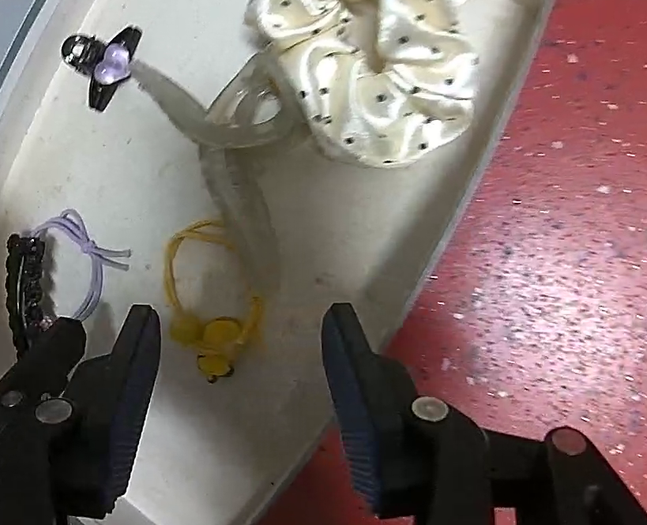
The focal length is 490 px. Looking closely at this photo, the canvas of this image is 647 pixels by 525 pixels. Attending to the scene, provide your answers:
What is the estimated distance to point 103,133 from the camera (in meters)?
0.205

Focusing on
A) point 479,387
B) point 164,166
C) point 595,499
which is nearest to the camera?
point 595,499

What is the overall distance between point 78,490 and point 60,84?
218 mm

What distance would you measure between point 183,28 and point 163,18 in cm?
1.5

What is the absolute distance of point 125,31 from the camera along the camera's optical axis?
195 millimetres

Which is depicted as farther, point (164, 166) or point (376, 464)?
point (164, 166)

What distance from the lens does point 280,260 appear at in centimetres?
18.9

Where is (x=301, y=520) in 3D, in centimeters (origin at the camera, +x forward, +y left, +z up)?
(19.3, 0.5, -11.4)

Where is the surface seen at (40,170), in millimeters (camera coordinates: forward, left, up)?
(215, 144, 45)

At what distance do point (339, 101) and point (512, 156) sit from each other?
0.071 metres

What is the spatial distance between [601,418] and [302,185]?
6.09 inches

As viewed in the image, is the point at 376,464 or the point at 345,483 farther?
the point at 345,483

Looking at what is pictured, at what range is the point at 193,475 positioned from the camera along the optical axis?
19.9cm

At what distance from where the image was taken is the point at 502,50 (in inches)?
6.66

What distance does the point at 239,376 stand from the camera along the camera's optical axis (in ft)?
0.632

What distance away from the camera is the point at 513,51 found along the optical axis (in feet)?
0.550

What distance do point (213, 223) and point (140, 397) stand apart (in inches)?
4.14

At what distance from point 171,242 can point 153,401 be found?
0.238 feet

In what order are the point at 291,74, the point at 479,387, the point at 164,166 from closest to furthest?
the point at 291,74, the point at 479,387, the point at 164,166

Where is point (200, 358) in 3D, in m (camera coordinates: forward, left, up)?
(0.187, 0.048, -0.039)

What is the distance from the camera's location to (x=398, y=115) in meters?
0.162

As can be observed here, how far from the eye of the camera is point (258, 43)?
0.187m

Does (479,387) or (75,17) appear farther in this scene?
(75,17)
